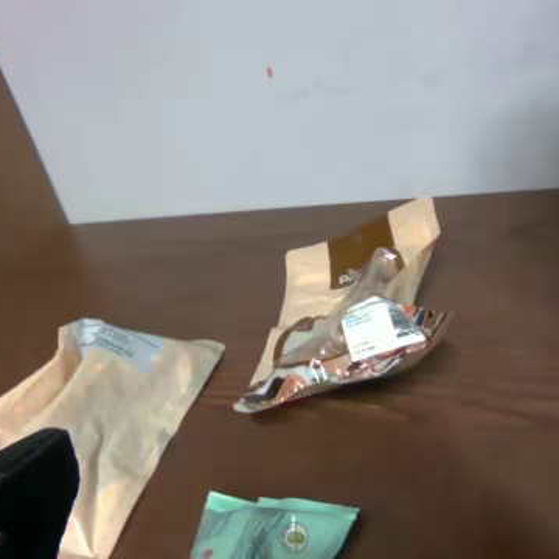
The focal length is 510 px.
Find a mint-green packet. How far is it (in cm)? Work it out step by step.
Location: (272, 528)
Edges: (201, 525), (351, 525)
Apparent size = 351 - 201 = 150 px
Physical size: about 7.5 cm
Distance from the camera = focal length * physical size / apparent size = 510 * 7.5 / 150 = 25.5 cm
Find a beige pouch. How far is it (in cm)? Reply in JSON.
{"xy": [117, 385], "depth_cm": 35.1}
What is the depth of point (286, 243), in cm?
57.2
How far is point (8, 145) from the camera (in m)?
0.64
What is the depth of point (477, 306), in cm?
41.4
